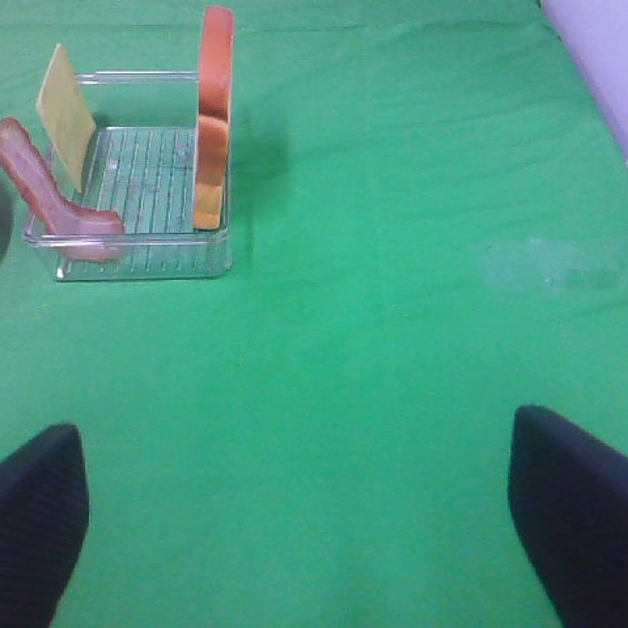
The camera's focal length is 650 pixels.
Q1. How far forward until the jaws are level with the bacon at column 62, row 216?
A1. 33.8 cm

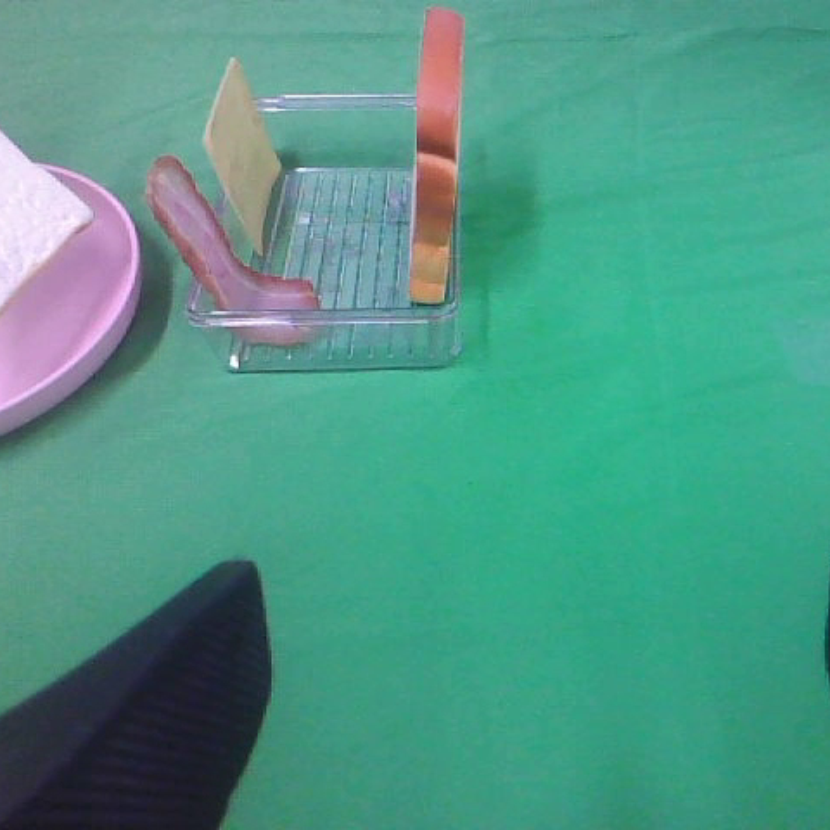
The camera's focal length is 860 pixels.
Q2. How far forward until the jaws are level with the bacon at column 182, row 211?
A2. 31.3 cm

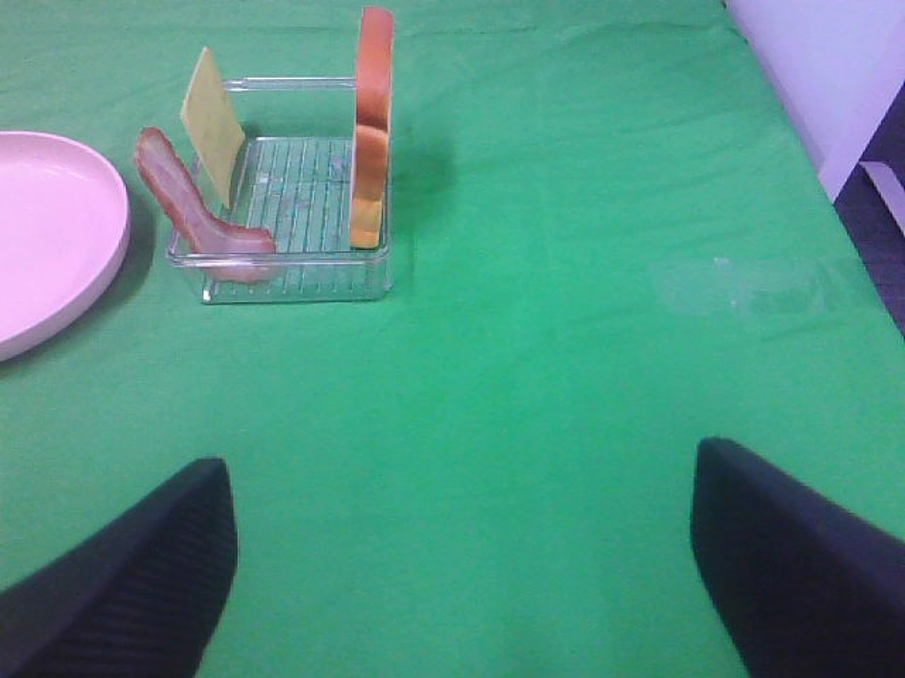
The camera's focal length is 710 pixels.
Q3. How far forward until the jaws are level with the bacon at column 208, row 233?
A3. 33.8 cm

